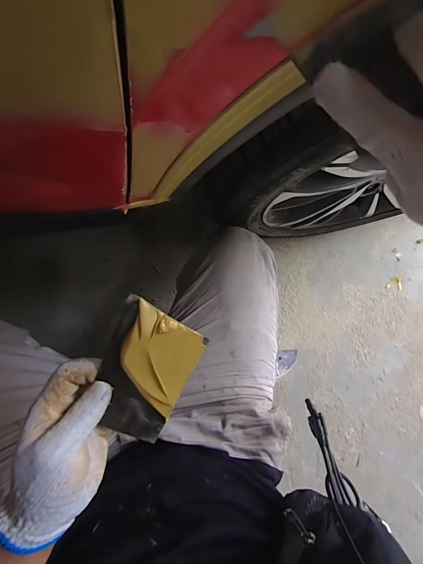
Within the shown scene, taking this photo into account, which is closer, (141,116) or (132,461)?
(141,116)

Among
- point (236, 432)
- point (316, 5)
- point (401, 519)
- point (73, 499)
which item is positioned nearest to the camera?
point (316, 5)

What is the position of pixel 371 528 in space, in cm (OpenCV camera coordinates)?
(16.7, 25.7, 29.5)

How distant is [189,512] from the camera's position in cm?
28.7

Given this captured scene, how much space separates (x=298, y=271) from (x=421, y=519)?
77.9 cm

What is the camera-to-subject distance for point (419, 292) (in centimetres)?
84.8

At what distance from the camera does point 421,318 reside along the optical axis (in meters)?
0.85

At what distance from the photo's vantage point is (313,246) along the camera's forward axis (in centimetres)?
81.4

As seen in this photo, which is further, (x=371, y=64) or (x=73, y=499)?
(x=73, y=499)

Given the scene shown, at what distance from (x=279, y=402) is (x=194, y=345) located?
63.2cm

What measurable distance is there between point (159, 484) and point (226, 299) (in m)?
0.26

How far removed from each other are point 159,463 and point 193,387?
0.340 ft

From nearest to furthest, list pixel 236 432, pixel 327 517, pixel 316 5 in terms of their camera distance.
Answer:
pixel 316 5 → pixel 327 517 → pixel 236 432

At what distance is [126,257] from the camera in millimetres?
760

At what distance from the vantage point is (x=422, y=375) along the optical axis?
84.4 cm

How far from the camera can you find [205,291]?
484 millimetres

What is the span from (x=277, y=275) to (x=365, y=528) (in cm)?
57.0

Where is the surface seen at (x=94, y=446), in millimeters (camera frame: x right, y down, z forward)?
(-106, 149, 257)

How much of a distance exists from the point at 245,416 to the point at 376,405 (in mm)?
591

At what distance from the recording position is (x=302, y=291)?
0.81 metres

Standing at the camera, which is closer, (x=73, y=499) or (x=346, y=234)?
(x=73, y=499)

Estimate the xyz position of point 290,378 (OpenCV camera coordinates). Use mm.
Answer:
(217, 266, 781)

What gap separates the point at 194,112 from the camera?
0.20 metres
